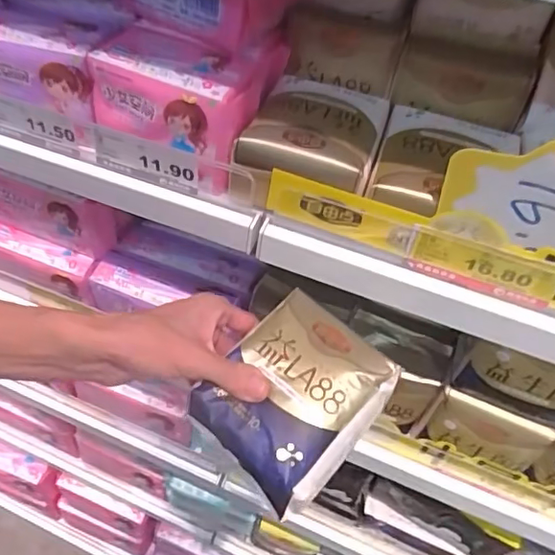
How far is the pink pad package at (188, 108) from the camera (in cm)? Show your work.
Edge pixels: (92, 51), (248, 124)
Real span: about 13.6 cm
Apparent span = sqrt((248 - 92)^2 + (124 - 51)^2) = 172 px
Focal length: about 550 px
Distance from the camera = focal length * real span / apparent span = 550 * 13.6 / 172 = 43.5 cm
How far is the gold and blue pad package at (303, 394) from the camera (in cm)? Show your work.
Edge pixels: (362, 339), (239, 466)
Real span: about 11.9 cm
Apparent span = sqrt((362 - 239)^2 + (466 - 339)^2) = 177 px
Distance from the camera = focal length * real span / apparent span = 550 * 11.9 / 177 = 37.0 cm
